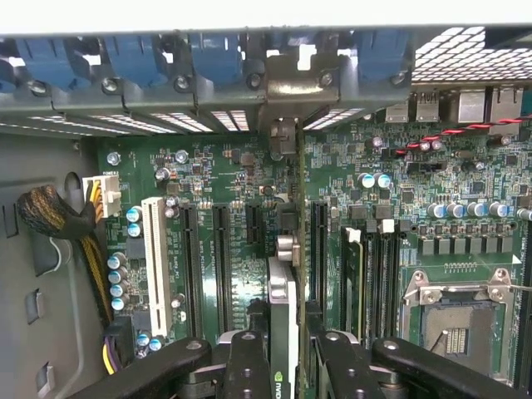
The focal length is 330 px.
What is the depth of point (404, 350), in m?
0.096
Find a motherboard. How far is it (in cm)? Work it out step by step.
Position in the image: (414, 244)
Edge pixels: (105, 227), (524, 258)
Size in the image = √((524 - 105)² + (258 - 227)²) = 420 px
True size ≈ 27.8 cm
Depth = focal length · true size / size in the image = 330 · 27.8 / 420 = 21.8 cm
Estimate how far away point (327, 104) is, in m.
0.101
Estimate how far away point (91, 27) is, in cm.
5.2
